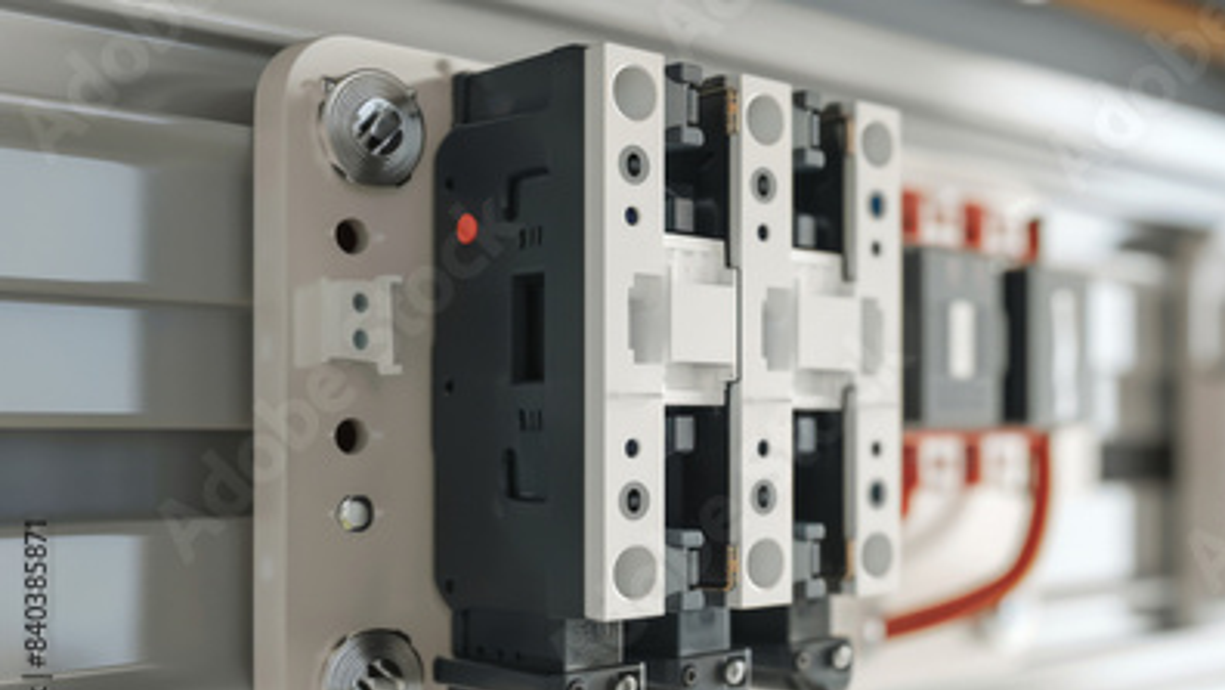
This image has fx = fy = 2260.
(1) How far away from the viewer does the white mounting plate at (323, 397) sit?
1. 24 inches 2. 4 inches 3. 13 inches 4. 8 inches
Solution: 3.
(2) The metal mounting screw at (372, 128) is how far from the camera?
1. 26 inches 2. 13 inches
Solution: 2.
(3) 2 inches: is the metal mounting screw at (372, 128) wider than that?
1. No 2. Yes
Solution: 1.
